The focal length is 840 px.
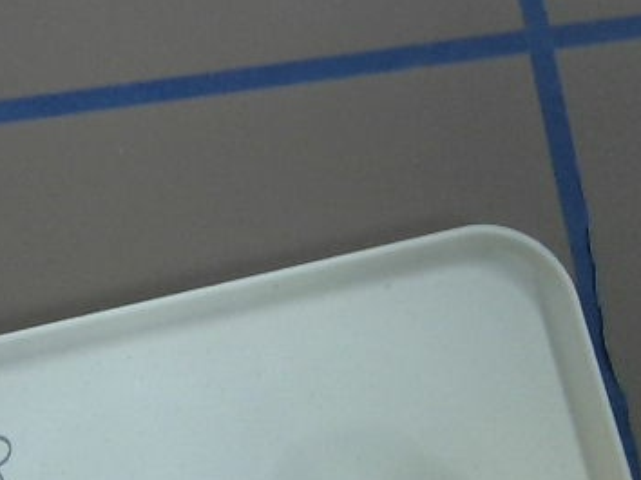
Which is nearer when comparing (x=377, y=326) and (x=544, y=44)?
(x=377, y=326)

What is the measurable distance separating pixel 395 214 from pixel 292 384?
0.254ft

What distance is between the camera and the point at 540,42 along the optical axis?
350mm

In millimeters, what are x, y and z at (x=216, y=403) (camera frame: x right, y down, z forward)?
(-39, 62, 317)

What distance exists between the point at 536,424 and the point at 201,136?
6.63 inches

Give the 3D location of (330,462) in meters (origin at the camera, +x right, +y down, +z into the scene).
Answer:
(0.003, 0.083, 0.319)

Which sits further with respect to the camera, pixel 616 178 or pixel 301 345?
pixel 616 178

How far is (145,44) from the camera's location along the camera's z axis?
1.092ft

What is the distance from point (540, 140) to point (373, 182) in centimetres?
6.8

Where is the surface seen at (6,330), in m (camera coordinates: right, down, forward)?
(-0.120, 0.035, 0.313)

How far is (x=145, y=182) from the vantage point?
32.6 cm

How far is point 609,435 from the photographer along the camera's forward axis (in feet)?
1.065

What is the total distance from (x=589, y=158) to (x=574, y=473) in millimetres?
121

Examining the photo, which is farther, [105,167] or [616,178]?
[616,178]

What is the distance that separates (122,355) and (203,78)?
0.114m

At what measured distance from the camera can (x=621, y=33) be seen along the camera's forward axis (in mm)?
354

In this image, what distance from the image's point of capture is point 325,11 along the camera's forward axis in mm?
342

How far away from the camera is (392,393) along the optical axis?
1.064 feet

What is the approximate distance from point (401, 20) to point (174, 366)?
165 mm

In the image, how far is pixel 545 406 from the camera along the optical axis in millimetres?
329

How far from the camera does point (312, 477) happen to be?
0.317m
